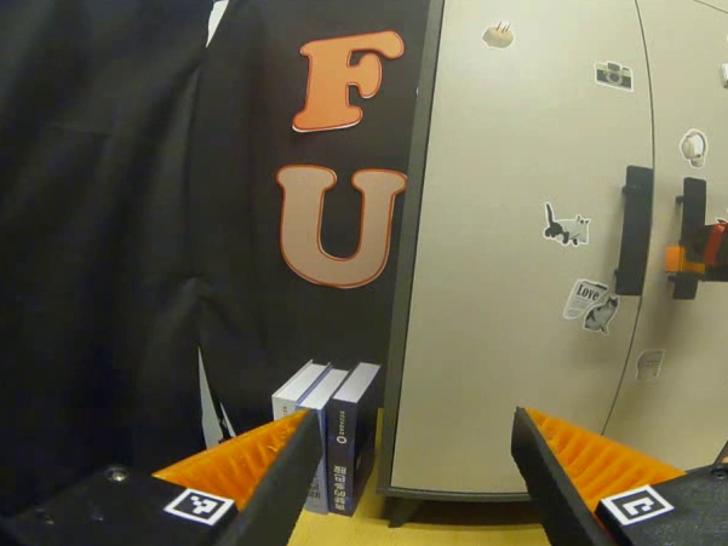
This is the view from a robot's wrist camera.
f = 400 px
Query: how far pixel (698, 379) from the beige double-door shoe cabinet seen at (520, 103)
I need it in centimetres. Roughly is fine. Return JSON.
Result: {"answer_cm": 45}
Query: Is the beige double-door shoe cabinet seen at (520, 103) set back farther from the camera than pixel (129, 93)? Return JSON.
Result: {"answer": false}
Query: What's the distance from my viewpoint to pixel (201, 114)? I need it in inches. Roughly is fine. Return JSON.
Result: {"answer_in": 35}
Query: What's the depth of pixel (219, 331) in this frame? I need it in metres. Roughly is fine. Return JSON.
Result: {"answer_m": 0.99}
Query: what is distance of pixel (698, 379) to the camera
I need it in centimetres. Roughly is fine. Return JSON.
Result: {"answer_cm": 34}
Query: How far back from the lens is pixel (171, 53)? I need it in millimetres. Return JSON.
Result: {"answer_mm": 757}
